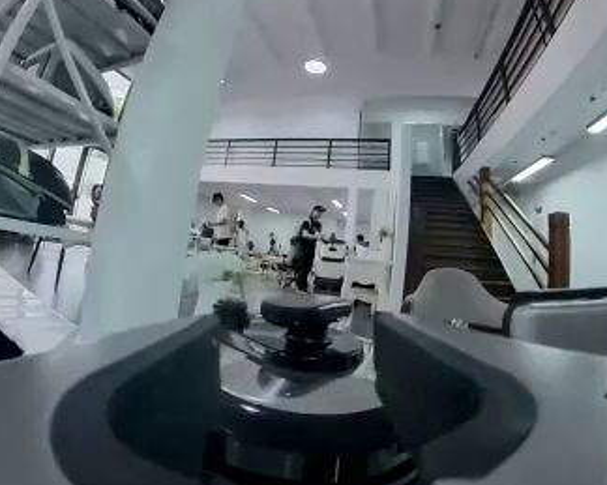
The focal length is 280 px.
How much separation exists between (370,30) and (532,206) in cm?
517.8

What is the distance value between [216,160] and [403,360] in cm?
757.5

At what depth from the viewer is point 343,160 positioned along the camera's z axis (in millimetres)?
6385

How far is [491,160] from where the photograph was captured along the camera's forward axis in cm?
382.0

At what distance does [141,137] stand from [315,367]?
2.870ft

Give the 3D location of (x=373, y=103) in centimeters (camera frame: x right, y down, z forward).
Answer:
(178.2, -339.2, 633.0)

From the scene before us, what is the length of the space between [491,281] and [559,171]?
236.9cm

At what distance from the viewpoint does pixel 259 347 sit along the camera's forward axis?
0.855ft

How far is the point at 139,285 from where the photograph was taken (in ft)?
2.647

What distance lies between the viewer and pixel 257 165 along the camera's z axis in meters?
6.753

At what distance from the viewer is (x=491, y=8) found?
4.019m

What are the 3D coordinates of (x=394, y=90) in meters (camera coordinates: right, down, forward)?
(2.239, -3.588, 5.978)

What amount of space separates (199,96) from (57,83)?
20.26 inches

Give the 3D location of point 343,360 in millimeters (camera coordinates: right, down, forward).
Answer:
(35, 104, 246)

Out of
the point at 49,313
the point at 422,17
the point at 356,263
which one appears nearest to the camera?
the point at 49,313

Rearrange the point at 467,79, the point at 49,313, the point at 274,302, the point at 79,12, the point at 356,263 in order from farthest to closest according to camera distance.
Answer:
the point at 467,79
the point at 356,263
the point at 49,313
the point at 79,12
the point at 274,302

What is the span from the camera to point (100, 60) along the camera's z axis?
1052mm

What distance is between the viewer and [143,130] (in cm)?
78.5

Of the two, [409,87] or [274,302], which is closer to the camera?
[274,302]

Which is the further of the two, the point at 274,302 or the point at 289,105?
the point at 289,105

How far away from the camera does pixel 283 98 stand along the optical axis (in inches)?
263.00

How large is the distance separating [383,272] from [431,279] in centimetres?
131.4

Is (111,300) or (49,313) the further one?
(49,313)
